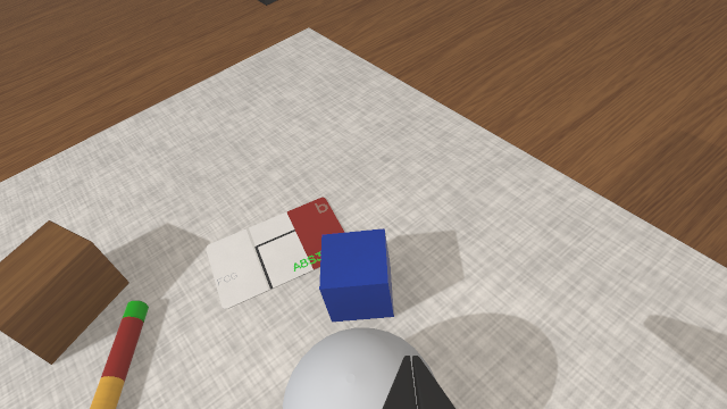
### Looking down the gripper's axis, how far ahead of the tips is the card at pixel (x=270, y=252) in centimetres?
15.4 cm.

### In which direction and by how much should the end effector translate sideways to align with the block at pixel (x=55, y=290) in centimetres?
18.5 cm to the left.

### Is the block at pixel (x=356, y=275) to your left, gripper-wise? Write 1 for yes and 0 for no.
1

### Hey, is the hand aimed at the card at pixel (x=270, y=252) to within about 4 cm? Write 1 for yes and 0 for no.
0

